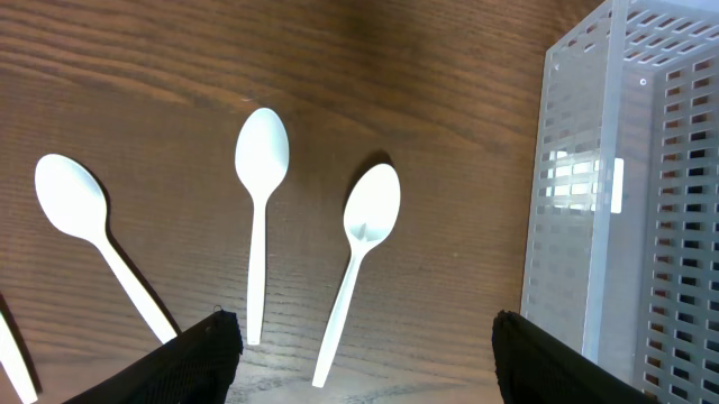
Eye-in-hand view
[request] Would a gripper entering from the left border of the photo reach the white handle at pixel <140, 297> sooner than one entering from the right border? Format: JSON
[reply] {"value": "yes"}
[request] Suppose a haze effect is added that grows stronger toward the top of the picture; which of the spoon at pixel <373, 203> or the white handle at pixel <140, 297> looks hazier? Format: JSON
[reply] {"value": "the spoon"}
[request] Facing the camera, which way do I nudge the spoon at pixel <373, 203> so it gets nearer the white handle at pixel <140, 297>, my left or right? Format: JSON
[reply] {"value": "right"}
